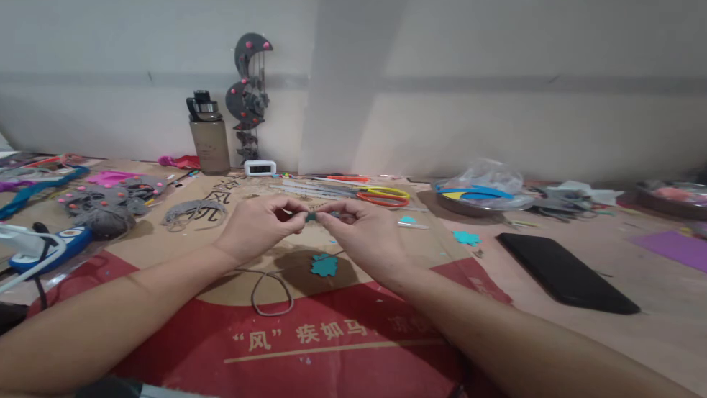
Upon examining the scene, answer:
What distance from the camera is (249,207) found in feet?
0.734

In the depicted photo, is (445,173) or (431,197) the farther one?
(445,173)

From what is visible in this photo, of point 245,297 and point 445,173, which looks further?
point 445,173

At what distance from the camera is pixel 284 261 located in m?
0.306

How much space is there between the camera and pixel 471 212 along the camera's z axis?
0.595 m

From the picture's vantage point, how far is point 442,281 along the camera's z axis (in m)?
0.236

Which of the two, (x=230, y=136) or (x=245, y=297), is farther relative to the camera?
(x=230, y=136)

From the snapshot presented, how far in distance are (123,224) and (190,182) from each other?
0.257 m

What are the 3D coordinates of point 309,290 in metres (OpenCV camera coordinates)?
(-0.052, 0.148, 0.267)

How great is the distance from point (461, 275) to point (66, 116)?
1.099 metres

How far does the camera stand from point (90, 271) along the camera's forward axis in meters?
0.190

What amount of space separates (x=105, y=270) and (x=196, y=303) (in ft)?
0.494

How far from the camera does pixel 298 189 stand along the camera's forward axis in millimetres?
538

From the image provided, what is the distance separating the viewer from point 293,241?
35.8 cm

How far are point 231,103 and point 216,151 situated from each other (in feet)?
0.457

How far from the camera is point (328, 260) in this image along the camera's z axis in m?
0.325

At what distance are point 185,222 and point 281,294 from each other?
24.5 centimetres

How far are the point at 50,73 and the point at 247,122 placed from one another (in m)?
0.664

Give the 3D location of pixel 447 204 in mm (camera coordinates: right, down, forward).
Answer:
(188, 20, 609)

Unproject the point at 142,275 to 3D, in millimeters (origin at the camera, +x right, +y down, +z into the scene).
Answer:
(-191, 94, 153)

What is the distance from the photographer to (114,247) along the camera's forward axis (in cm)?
23.4
